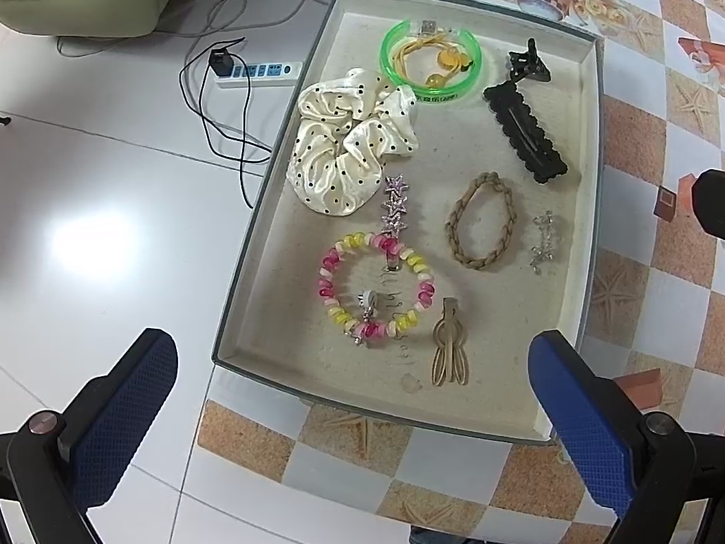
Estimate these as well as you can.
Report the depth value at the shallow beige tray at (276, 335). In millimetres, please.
271 millimetres, roughly.
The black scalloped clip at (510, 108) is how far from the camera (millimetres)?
About 291 millimetres from the camera.
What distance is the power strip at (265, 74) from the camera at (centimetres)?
It's about 98.5 centimetres away.
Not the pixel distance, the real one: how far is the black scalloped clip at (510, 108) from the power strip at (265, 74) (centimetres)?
Roughly 81.0 centimetres.
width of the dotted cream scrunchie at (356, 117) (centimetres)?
About 7.7 centimetres, judging by the image.
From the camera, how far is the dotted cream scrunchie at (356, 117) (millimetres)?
It's roughly 276 millimetres from the lens.
